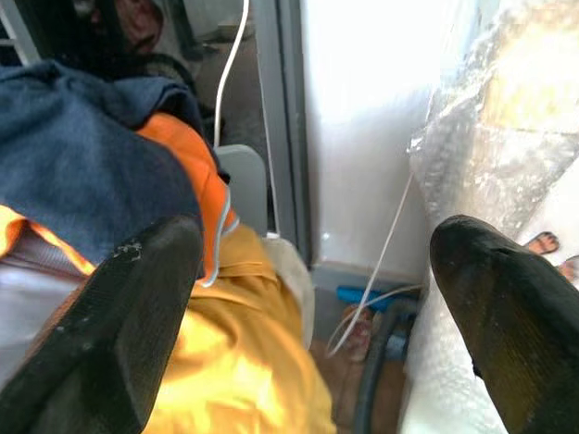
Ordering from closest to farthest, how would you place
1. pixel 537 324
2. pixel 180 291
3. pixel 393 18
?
pixel 537 324 → pixel 180 291 → pixel 393 18

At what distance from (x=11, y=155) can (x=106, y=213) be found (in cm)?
5.6

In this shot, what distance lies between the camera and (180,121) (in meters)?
0.272

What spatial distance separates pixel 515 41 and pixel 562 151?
7.1 centimetres

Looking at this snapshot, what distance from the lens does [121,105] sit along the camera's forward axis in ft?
0.845

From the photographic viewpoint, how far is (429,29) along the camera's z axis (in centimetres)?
64.9

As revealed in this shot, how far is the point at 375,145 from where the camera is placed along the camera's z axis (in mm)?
814

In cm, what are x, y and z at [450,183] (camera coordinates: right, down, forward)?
(12.1, -2.5, 27.8)

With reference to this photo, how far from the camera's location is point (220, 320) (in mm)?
259

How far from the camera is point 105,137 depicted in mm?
187

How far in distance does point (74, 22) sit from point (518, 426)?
1.235 m

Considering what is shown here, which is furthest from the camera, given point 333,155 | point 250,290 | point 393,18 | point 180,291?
point 333,155

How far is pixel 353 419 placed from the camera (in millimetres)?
830

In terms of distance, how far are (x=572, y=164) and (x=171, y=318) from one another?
21.2 cm

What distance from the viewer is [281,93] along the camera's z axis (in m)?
0.780

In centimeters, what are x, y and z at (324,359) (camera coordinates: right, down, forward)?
(8.6, 34.3, 90.7)

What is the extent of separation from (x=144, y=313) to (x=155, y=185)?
0.138 m

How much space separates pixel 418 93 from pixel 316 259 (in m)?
0.469

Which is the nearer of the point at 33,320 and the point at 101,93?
the point at 33,320

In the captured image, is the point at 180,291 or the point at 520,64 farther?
the point at 520,64

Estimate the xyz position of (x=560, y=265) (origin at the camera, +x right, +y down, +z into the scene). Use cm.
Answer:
(15.4, 2.7, 21.0)

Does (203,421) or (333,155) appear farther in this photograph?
(333,155)

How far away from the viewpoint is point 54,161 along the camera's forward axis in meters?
0.175
